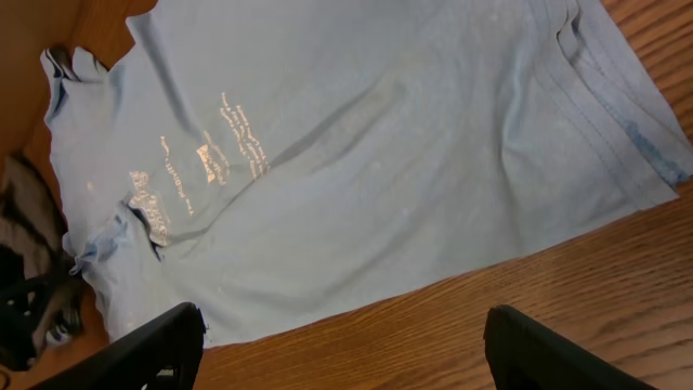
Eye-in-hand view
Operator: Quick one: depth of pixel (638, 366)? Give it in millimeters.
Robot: 190 millimeters
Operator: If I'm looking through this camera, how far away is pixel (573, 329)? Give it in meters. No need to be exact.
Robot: 0.20 meters
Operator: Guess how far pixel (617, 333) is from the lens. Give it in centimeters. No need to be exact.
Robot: 19 centimeters
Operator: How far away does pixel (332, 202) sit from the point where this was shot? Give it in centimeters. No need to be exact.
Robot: 28 centimeters
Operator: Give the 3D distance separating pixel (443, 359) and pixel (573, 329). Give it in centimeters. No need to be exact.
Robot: 9 centimeters
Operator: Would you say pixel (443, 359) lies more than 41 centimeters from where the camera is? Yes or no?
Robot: no
